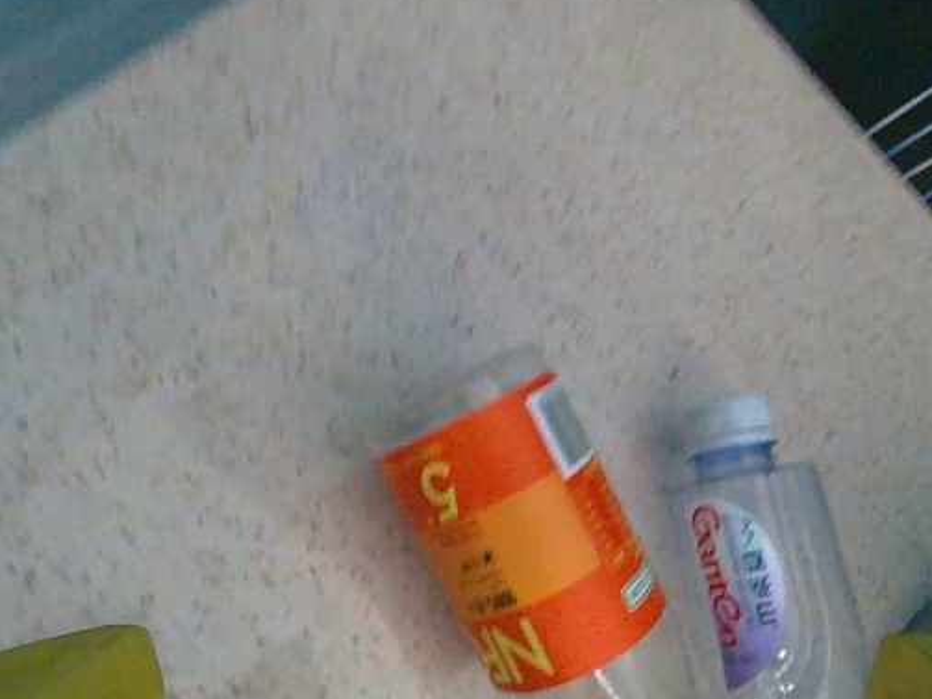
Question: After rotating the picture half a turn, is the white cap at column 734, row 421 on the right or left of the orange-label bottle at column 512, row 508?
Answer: left

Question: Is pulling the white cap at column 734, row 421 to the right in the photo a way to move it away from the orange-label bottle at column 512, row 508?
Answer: yes

